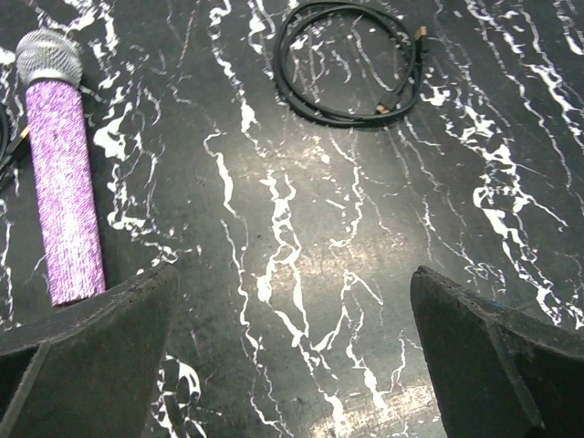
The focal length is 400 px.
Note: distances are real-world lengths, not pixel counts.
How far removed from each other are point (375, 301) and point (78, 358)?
27.4cm

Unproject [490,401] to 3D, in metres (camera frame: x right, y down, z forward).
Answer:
(0.045, 0.041, 0.087)

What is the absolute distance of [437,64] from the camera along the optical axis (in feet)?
1.340

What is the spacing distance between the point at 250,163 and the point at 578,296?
315mm

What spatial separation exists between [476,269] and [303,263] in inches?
6.02

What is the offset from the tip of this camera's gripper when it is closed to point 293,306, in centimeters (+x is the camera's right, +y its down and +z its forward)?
(0.1, 5.2, 17.4)

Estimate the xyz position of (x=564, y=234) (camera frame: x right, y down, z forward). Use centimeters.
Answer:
(25.2, 1.5, 35.7)

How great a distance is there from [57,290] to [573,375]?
0.310 meters

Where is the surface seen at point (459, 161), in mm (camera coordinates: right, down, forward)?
(160, -54, 373)

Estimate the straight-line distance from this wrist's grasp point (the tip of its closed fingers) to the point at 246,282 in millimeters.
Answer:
185

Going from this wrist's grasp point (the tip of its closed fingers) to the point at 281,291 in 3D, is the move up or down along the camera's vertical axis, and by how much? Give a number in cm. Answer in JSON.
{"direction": "down", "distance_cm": 4.1}

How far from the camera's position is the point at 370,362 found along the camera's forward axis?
12.31 inches

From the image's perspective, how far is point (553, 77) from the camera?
41.3cm

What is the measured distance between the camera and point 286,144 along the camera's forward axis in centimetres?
36.8

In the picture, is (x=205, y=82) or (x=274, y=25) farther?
(x=274, y=25)

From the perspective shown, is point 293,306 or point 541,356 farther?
point 293,306

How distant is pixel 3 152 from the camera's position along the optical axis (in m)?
0.344

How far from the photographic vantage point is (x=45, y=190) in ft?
0.992

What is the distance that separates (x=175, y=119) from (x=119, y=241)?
0.123 m

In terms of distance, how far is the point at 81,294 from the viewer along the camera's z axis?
286mm

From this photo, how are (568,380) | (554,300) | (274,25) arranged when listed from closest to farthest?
1. (568,380)
2. (554,300)
3. (274,25)

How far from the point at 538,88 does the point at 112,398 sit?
47.0 cm

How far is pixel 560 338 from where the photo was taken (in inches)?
3.03

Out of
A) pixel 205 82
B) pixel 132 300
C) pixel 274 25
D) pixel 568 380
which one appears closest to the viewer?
pixel 568 380

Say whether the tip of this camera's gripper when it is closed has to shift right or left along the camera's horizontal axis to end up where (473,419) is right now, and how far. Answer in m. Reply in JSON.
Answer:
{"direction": "right", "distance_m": 0.044}

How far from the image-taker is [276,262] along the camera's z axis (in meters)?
0.334

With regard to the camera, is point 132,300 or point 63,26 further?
point 63,26
